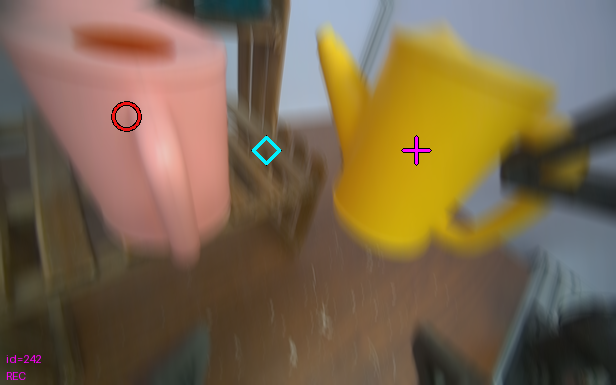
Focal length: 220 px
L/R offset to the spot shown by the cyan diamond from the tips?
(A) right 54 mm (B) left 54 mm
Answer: B
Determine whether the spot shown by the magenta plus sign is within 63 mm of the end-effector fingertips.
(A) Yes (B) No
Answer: B
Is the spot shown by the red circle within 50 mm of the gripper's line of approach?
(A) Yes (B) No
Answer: B
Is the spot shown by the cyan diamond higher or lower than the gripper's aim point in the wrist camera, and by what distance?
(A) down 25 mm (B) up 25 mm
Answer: B
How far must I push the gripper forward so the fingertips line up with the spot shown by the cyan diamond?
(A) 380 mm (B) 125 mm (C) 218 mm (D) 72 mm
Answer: C
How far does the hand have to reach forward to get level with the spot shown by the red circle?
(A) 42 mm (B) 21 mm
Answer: A
